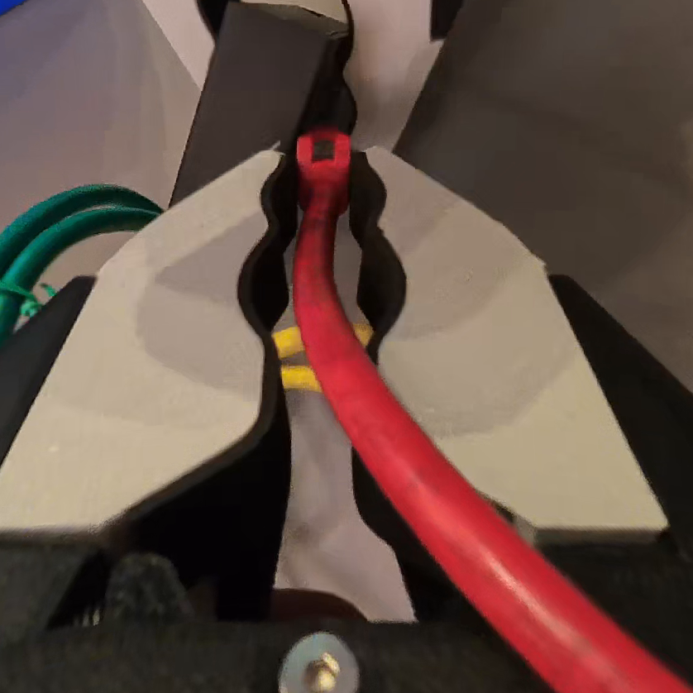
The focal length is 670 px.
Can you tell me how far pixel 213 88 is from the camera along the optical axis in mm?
134

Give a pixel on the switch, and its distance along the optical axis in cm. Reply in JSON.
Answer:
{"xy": [261, 83], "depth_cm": 13.2}

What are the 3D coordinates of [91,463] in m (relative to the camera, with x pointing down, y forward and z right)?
(0.011, 0.071, -0.026)

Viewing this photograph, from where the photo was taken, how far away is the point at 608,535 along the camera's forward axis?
68 mm

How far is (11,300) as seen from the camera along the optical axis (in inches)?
4.82

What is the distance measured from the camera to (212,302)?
0.09m

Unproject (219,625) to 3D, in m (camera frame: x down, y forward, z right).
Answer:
(0.021, 0.058, -0.010)

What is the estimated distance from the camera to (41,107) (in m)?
0.26

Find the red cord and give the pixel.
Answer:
(390,409)

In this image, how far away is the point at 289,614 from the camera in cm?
24.3

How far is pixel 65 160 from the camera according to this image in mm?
256

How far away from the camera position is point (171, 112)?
9.37 inches
